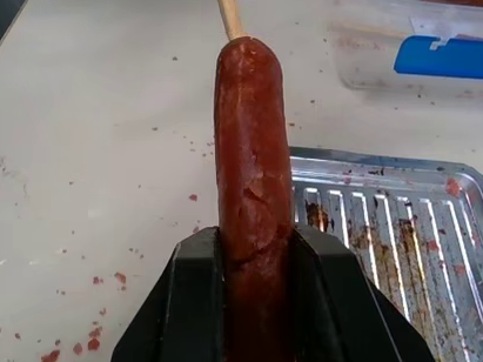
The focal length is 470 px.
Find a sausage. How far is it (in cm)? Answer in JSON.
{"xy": [253, 160], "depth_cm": 9.2}
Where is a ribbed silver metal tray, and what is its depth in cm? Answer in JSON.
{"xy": [422, 223], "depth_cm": 23.5}
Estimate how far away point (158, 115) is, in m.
0.257
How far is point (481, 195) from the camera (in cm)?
24.5
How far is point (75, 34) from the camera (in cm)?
28.6
